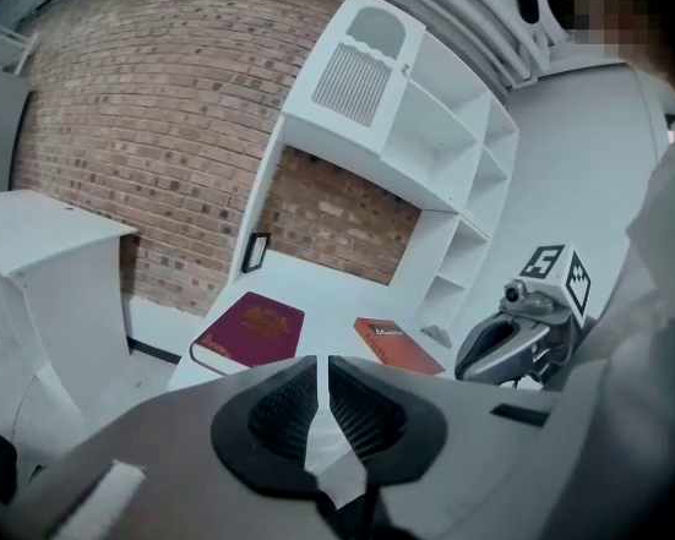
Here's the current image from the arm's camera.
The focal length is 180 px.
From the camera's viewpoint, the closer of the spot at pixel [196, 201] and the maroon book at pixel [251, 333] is the maroon book at pixel [251, 333].
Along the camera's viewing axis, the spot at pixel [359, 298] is 868 mm out.
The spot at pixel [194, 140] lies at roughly 541 mm from the camera.
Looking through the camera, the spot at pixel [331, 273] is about 831 mm away.
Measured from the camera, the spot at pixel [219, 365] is 231 mm away.
